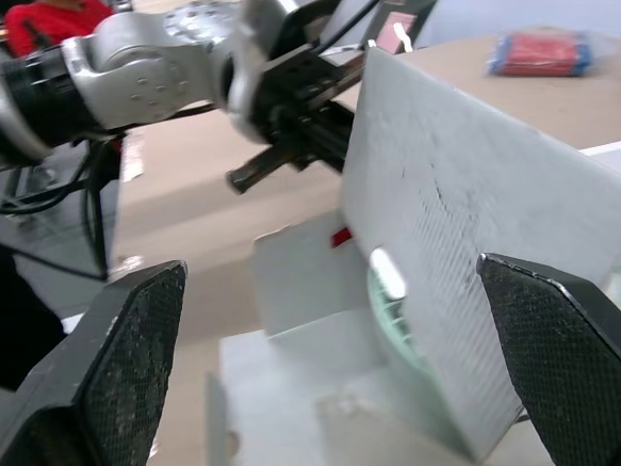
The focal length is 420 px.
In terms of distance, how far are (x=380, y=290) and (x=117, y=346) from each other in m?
0.136

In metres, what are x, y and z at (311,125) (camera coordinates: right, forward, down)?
(0.001, 0.225, -0.058)

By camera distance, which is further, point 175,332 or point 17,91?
point 17,91

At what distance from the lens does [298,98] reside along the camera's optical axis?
21.9 cm

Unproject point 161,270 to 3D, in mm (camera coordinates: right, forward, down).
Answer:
(-32, 88, 8)

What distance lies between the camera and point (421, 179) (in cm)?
14.9

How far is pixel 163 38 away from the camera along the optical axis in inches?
9.61

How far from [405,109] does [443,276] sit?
6.2 centimetres

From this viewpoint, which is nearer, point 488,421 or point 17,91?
point 488,421

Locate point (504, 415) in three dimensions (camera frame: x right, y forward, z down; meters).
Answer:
(0.050, 0.109, 0.047)

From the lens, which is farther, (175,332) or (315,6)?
(315,6)

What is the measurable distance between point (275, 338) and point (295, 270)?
55 millimetres

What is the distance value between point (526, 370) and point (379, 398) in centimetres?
15.9

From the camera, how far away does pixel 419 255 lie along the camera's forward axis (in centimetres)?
15.5

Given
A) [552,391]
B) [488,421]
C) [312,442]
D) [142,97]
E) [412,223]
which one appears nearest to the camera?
[552,391]

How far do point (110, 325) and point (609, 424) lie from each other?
7.6 cm

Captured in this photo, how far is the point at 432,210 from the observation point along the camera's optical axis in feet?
0.469

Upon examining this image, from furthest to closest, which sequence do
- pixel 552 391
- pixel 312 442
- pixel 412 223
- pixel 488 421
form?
pixel 312 442
pixel 412 223
pixel 488 421
pixel 552 391

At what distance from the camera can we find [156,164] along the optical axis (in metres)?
0.500

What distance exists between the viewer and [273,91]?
223mm

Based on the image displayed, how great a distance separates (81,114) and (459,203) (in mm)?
234

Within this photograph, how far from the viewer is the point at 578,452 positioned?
0.226ft

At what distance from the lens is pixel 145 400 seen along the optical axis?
0.072 m
